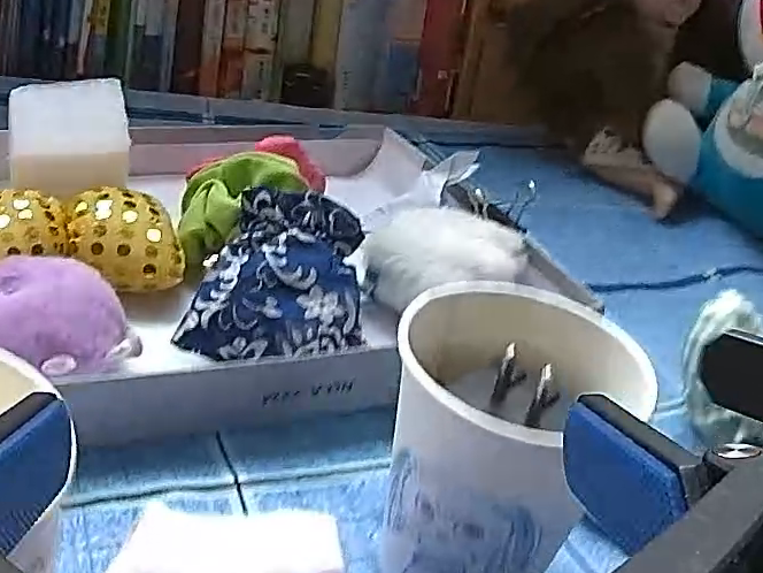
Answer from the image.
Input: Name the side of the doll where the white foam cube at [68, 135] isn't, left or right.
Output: Right.
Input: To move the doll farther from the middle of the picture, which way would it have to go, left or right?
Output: Right.
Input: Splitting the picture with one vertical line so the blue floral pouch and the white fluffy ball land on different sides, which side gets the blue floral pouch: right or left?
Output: Left.
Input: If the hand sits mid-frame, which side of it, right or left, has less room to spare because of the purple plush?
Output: Left.
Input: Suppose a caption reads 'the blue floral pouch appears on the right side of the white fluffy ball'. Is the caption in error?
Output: Yes.
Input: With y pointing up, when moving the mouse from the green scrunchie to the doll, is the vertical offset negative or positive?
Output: Positive.
